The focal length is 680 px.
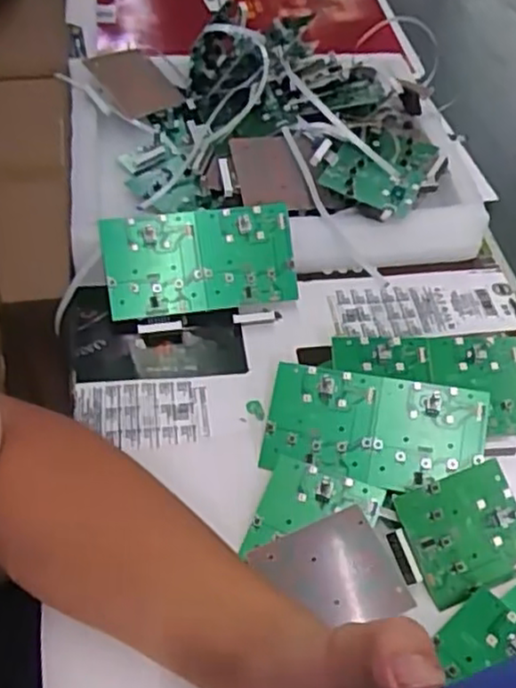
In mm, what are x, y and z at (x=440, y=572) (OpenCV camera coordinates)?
(115, 143, 414)

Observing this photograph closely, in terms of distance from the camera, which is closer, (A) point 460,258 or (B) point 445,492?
(B) point 445,492

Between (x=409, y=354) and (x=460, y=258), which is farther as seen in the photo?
(x=460, y=258)

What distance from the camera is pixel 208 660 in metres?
0.313

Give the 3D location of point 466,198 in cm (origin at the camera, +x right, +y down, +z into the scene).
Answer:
(18.4, -12.6, 61.0)

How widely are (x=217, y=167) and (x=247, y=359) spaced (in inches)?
7.20

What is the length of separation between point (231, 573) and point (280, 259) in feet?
0.988

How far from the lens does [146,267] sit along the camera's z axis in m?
0.550

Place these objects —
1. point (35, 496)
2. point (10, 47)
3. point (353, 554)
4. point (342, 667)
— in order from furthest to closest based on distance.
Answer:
point (10, 47)
point (353, 554)
point (35, 496)
point (342, 667)

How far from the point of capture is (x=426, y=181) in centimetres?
62.3

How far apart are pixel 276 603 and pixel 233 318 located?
0.282 meters

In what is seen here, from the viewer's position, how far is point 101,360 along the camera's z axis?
526mm

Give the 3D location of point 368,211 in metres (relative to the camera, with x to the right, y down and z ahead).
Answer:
(0.093, -0.109, 0.581)

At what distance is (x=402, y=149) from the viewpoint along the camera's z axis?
2.118ft

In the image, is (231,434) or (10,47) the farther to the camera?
(10,47)

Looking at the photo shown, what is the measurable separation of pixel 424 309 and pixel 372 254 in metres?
0.066

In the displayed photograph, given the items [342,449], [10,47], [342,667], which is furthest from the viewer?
[10,47]

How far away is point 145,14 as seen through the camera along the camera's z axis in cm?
90.6

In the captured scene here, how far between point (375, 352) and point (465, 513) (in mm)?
134

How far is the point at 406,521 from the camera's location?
42.7 centimetres

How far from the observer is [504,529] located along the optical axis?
0.429 meters

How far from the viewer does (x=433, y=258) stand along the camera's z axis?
0.610m

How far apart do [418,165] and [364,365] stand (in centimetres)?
23.5
